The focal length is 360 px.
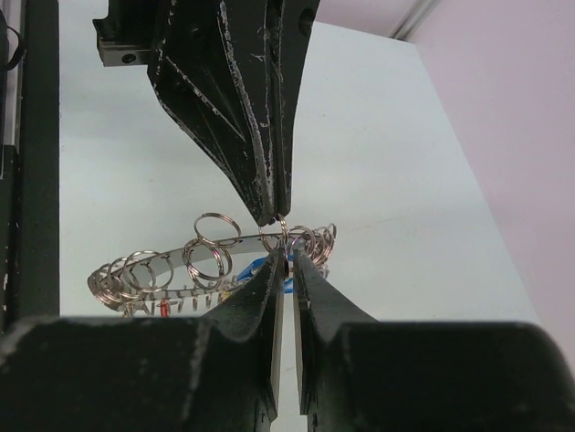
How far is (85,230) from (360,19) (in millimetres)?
710

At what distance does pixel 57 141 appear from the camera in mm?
414

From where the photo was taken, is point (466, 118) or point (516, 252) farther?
point (466, 118)

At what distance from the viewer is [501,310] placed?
0.574 m

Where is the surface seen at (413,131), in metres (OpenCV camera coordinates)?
(0.242, -0.162, 0.678)

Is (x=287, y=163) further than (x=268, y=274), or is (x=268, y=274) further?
(x=287, y=163)

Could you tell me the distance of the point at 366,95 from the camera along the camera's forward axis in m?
0.668

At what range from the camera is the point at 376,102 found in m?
0.671

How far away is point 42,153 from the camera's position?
0.401 m

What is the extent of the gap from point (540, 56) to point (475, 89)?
11.7cm

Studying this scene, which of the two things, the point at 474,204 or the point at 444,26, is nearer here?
the point at 474,204

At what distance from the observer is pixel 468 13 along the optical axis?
68.4cm

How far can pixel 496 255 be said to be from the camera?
0.624 meters

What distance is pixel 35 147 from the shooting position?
40.1cm

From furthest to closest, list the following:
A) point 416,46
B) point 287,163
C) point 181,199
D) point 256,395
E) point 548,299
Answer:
point 416,46 → point 548,299 → point 181,199 → point 287,163 → point 256,395

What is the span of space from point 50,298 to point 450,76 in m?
0.776

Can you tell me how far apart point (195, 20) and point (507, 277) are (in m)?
0.656

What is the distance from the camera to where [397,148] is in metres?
0.640

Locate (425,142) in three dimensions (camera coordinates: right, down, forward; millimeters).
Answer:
(264, -139, 677)

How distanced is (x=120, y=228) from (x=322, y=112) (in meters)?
0.370

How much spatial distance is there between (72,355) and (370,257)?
0.506 metres

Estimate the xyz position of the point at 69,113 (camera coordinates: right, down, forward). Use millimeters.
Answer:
(-263, -124, 430)

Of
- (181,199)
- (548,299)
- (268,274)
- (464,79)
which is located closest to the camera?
(268,274)
